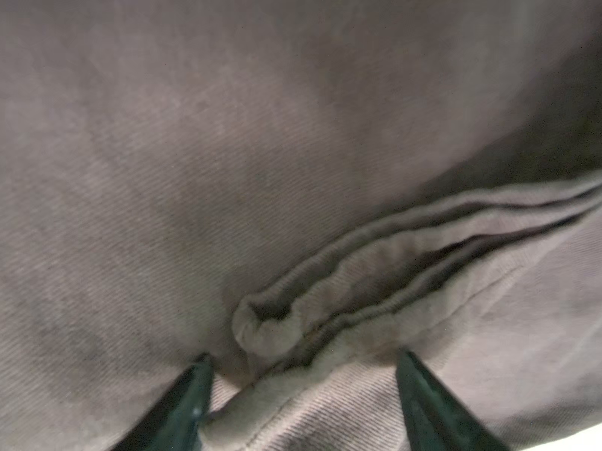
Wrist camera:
Estimate depth: the trousers located at (207, 156).
A) 0.016 m B) 0.026 m C) 0.043 m D) 0.071 m
Answer: D
Estimate depth: the spot at (153, 51).
A) 0.061 m B) 0.120 m
Answer: A
Estimate depth: the spot at (33, 230).
A) 0.025 m B) 0.106 m C) 0.066 m D) 0.041 m
Answer: C
